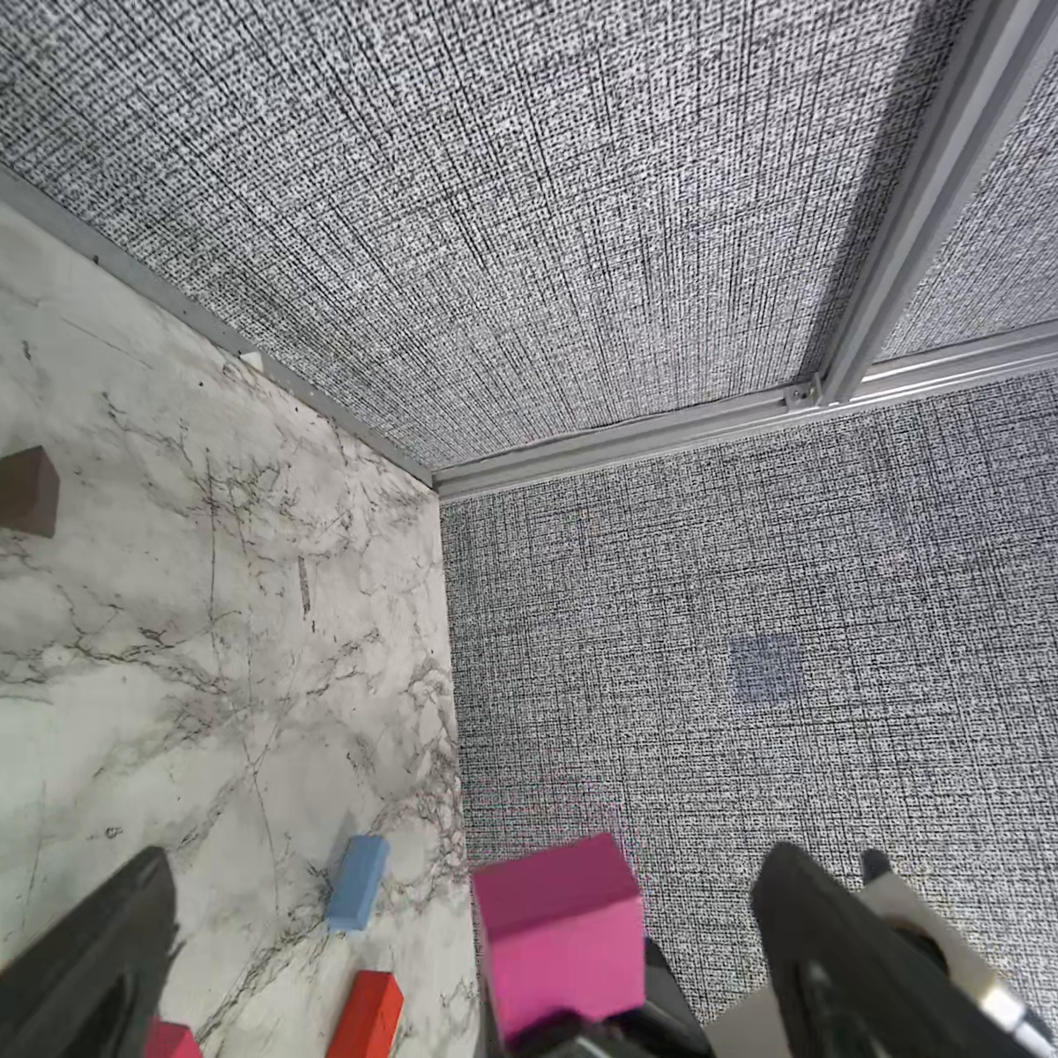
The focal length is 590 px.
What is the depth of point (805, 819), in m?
0.617
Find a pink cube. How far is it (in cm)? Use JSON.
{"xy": [563, 897], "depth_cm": 10.9}
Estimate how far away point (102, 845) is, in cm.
27.9
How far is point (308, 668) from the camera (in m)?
0.448
